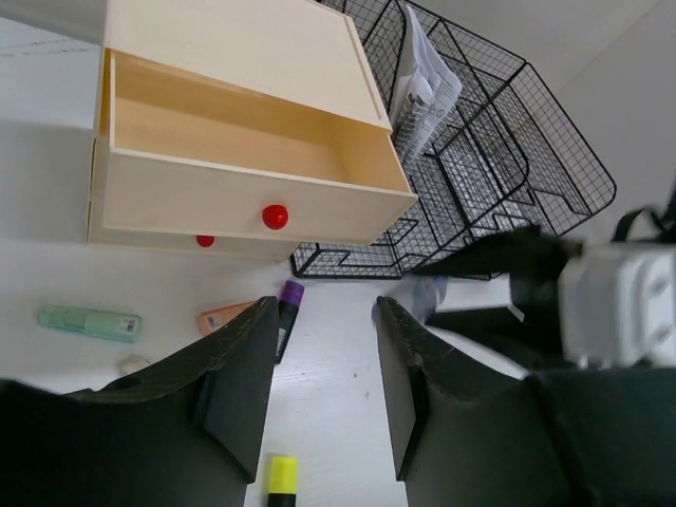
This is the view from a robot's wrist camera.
the bottle at (x=104, y=324) horizontal offset from tool tip - left 21.5cm
required lateral move for the yellow highlighter - left
axial distance tip to the drawer at (x=203, y=152) - 20.3cm
gap fingertips the purple-and-black marker - 36.0cm
the drawer at (x=203, y=152) lateral offset - left 10.8cm
